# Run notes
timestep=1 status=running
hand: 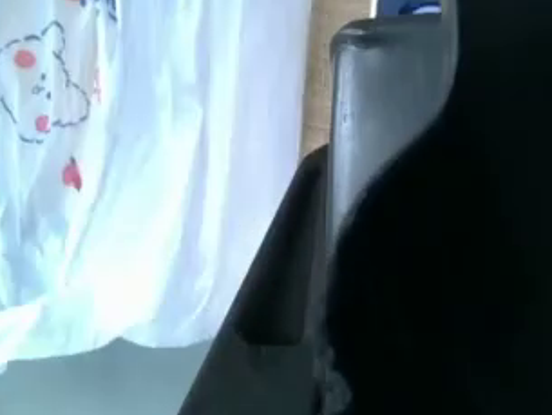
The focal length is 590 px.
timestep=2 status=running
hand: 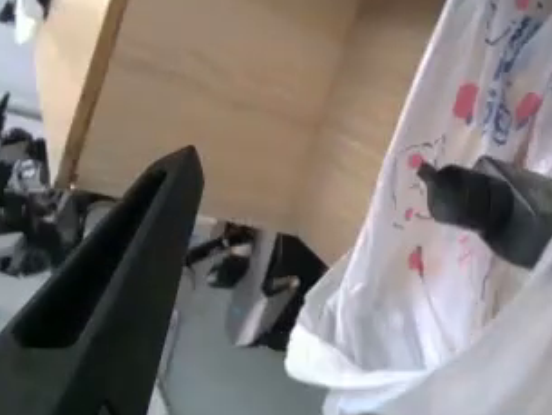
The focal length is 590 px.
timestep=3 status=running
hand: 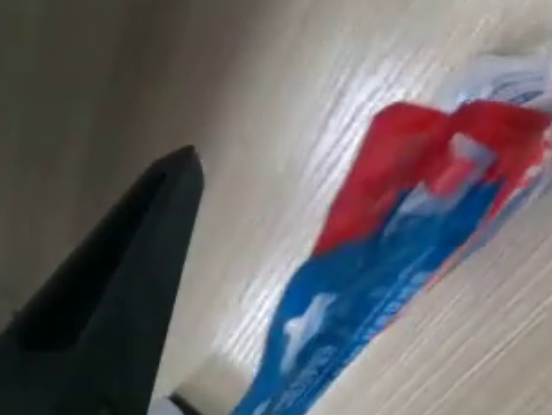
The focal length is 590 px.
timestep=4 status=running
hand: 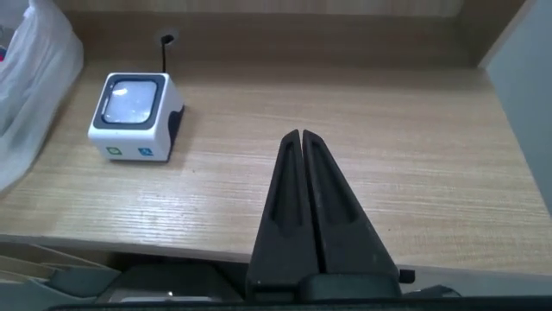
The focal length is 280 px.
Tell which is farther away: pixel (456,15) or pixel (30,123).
Pixel (456,15) is further.
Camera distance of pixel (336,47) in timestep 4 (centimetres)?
Looks like 49.6 cm.
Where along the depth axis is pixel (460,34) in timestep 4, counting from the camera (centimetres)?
About 51.9 cm.
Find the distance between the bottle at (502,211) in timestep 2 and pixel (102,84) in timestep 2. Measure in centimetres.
That's roughly 45.0 cm.
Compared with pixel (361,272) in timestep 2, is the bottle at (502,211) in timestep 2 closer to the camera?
yes
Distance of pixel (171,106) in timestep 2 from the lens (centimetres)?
65.9 cm or so.
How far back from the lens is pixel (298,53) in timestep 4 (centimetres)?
Its depth is about 49.3 cm.
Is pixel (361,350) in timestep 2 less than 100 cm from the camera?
yes
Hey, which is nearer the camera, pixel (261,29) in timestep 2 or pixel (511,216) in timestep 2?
It looks like pixel (511,216) in timestep 2 is nearer.
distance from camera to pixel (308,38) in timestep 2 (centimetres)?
Close to 67.9 cm.
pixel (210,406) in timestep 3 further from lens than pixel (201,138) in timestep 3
yes
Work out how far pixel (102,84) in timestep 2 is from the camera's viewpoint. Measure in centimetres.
That's 62.7 cm.
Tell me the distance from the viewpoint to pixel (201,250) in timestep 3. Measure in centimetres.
The camera is 38.4 cm from pixel (201,250) in timestep 3.
